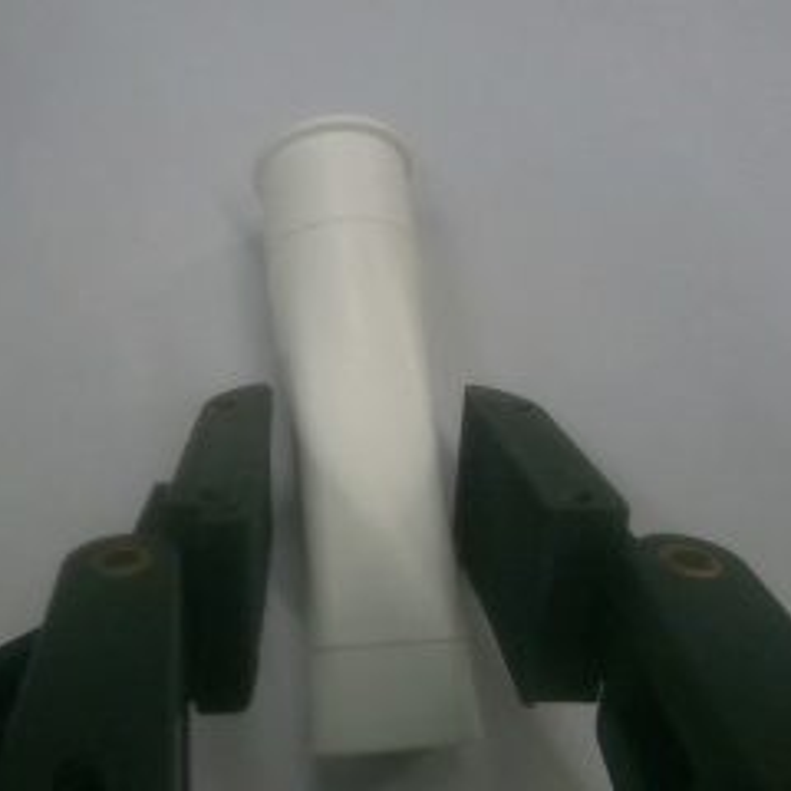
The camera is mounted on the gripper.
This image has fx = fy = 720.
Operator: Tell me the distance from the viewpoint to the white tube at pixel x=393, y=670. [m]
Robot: roughly 0.084 metres
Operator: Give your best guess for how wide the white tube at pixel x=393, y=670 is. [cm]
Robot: roughly 1.8 centimetres
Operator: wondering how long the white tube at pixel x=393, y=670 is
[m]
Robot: roughly 0.089 metres
